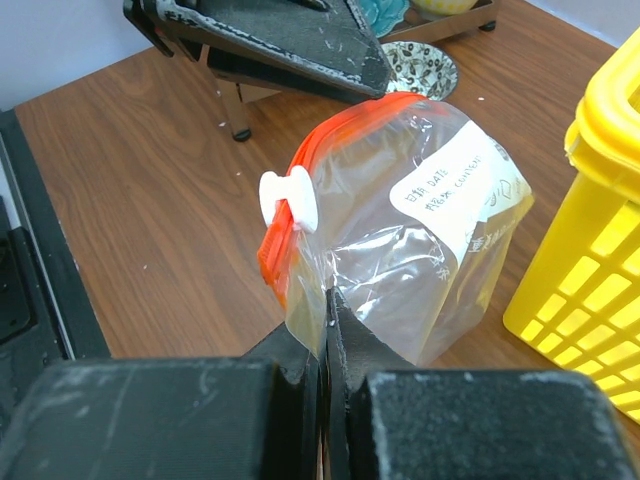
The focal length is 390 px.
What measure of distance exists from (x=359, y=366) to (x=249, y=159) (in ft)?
1.360

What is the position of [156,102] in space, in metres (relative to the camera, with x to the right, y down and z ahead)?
(-0.230, -0.192, 0.523)

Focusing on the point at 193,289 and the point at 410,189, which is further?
the point at 193,289

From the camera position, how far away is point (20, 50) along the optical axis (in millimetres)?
525

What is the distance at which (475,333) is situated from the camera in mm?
337

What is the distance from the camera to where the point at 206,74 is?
1.784 feet

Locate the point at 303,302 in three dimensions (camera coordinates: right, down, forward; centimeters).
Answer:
(-0.7, 1.7, 11.7)

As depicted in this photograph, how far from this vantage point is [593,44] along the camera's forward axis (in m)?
0.517

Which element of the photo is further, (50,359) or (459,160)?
(50,359)

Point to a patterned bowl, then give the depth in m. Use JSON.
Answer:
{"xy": [420, 68], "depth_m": 0.469}

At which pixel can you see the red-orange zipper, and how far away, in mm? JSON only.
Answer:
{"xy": [349, 118], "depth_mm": 162}

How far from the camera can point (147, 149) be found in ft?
1.573

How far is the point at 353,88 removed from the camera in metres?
0.148

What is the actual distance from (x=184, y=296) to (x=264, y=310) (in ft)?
0.265

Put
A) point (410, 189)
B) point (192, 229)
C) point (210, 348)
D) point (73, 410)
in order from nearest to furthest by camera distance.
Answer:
point (73, 410), point (410, 189), point (210, 348), point (192, 229)

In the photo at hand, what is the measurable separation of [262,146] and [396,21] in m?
0.219

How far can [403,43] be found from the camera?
1.501 ft

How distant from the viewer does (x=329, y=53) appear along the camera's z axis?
144mm

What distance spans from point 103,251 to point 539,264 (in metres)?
0.401
